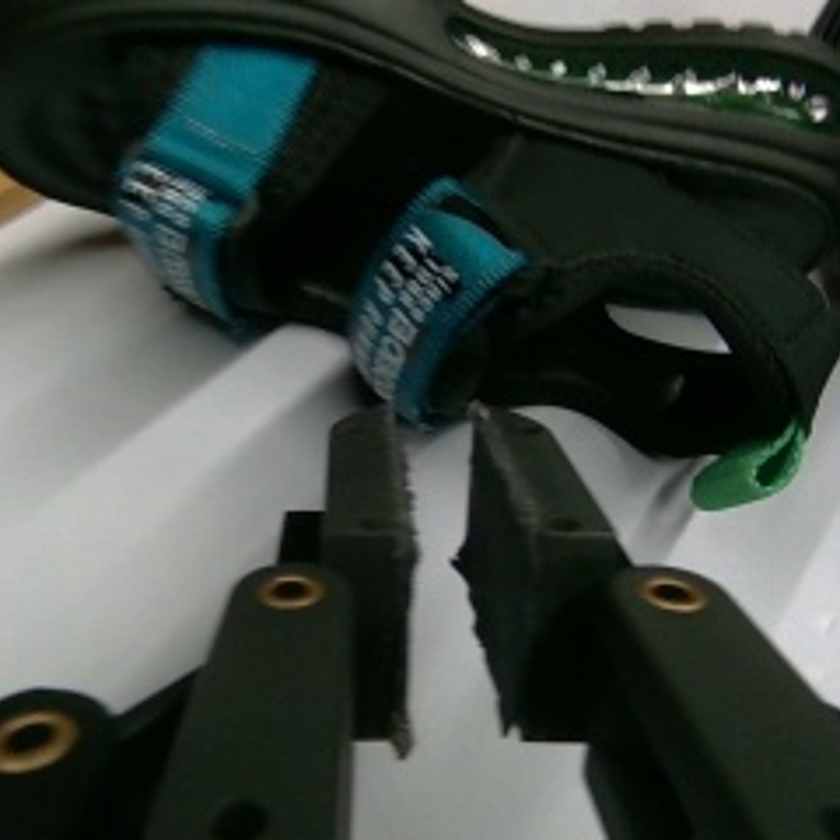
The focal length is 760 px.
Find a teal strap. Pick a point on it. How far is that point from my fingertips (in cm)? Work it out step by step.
Where the fingertips would meet: pixel (432, 470), depth ≈ 11.4 cm
Teal strap: pixel (190, 176), depth ≈ 12.9 cm
Ahead = object depth − fingertip depth = 12.9 − 11.4 = 1.5 cm
Right of the fingertips ≈ -4.0 cm
Down from the fingertips ≈ -4.9 cm
Total distance = √(ahead² + right² + down²) = √(1.5² + (-4.0)² + (-4.9)²) = 6.5 cm
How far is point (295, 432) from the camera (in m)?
0.177
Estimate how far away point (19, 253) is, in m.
0.202
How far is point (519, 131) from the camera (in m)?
0.146
